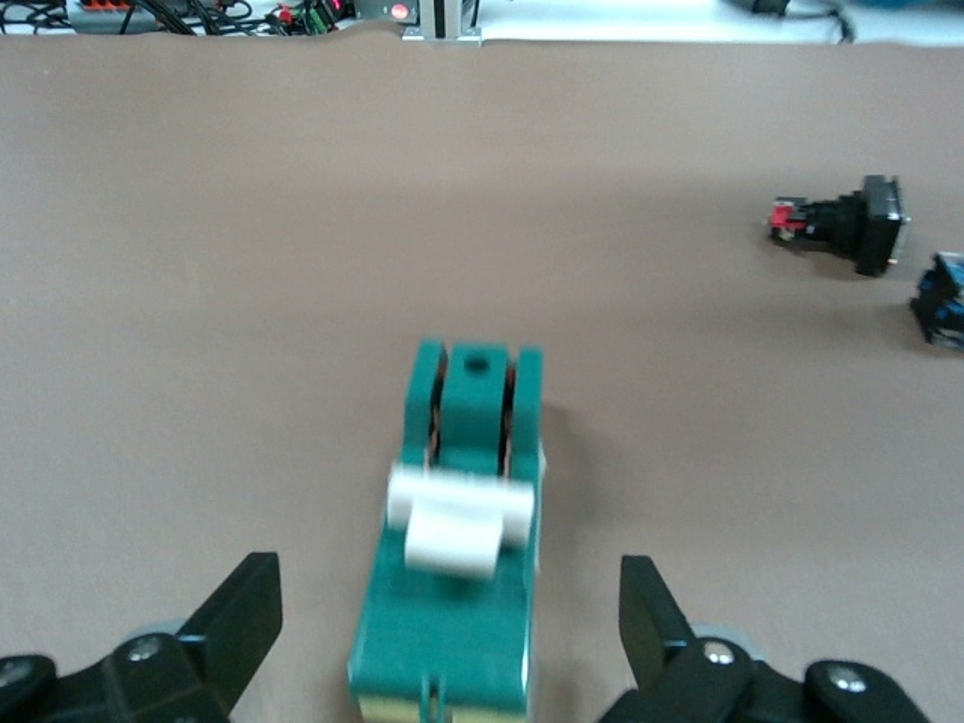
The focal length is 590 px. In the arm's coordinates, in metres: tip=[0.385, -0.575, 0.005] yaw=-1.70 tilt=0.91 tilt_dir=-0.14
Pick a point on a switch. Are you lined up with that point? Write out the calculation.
Switch: pixel (454, 624)
Spot straight below the gripper: (450, 588)
Error right in the image ≈ 0.002 m
Error up in the image ≈ -0.016 m
Image right, in the arm's axes = (cos(yaw), sin(yaw)) = (cos(-1.70), sin(-1.70)) = (-0.129, -0.992)
Image up, in the arm's axes = (-sin(yaw), cos(yaw)) = (0.992, -0.129)
Move = error right × image right + error up × image up = 0.002 × (-0.129, -0.992) + (-0.016) × (0.992, -0.129) = (-0.016, 0.000) m
Goal = tip + move = (0.385, -0.575) + (-0.016, 0.000) = (0.369, -0.575) m
Distance to move = √((-0.016)² + 0.000²) = 0.016 m
Lined up (within 0.02 m)? 0.016 < 0.02, so yes
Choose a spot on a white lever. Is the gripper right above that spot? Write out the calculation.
White lever: pixel (460, 517)
Spot straight below the gripper: (450, 588)
Error right in the image ≈ 0.004 m
Error up in the image ≈ 0.006 m
Image right, in the arm's axes = (cos(yaw), sin(yaw)) = (cos(-1.70), sin(-1.70)) = (-0.129, -0.992)
Image up, in the arm's axes = (-sin(yaw), cos(yaw)) = (0.992, -0.129)
Move = error right × image right + error up × image up = 0.004 × (-0.129, -0.992) + 0.006 × (0.992, -0.129) = (0.005, -0.005) m
Goal = tip + move = (0.385, -0.575) + (0.005, -0.005) = (0.390, -0.580) m
Distance to move = √(0.005² + (-0.005)²) = 0.007 m
Lined up (within 0.02 m)? 0.007 < 0.02, so yes
